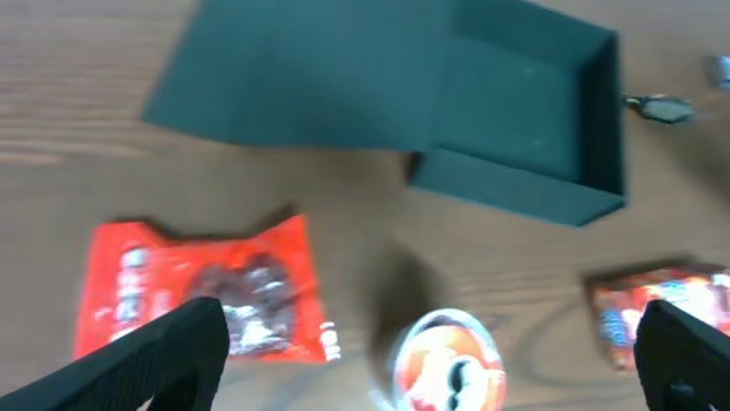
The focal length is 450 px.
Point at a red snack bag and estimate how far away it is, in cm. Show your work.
Pixel: (151, 272)
Endpoints: (84, 289), (316, 289)
Span in the image = 316 - 84 = 232 px
Real span: about 15.7 cm
Depth = focal length * real span / span in the image = 450 * 15.7 / 232 = 30.5 cm
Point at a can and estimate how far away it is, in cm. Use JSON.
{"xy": [444, 360], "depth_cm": 29.0}
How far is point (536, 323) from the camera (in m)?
0.405
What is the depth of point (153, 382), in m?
0.072
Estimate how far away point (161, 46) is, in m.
0.410
